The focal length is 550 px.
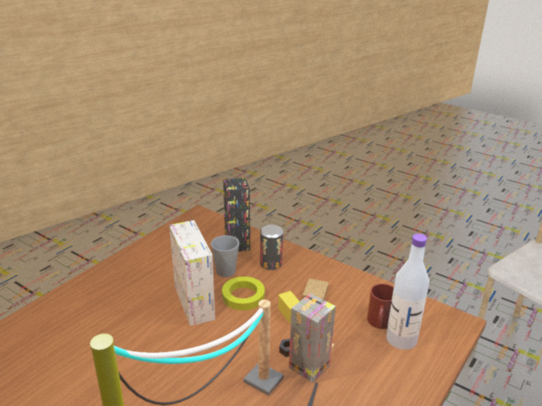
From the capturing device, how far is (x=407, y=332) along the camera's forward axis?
131.3 cm

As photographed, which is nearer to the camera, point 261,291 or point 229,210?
point 261,291

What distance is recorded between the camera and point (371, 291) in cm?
139.0

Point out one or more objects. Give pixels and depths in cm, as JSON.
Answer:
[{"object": "can", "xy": [271, 247], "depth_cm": 156.5}, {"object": "block", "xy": [286, 304], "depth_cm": 140.7}, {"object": "bottle", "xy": [408, 298], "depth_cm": 126.5}]

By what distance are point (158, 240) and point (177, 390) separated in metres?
0.615

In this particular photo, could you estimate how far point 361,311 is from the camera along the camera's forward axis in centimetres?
146.0

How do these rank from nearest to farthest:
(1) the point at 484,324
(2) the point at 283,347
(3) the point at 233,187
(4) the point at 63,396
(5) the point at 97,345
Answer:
(5) the point at 97,345 → (4) the point at 63,396 → (2) the point at 283,347 → (1) the point at 484,324 → (3) the point at 233,187

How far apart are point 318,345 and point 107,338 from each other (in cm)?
56.5

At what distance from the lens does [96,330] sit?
4.534 ft

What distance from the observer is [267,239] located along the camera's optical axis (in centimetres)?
155.6

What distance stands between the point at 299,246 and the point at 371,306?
38.9 cm

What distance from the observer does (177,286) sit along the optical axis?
1494 mm

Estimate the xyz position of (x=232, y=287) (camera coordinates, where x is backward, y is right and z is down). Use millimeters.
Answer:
(-1516, -107, 232)

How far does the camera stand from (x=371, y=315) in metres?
1.400

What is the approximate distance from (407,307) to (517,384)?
153.5 cm

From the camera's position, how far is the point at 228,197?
1.588 meters

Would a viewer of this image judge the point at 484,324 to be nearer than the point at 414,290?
No

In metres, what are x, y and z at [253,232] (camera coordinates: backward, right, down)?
(-1.788, -0.056, 0.096)
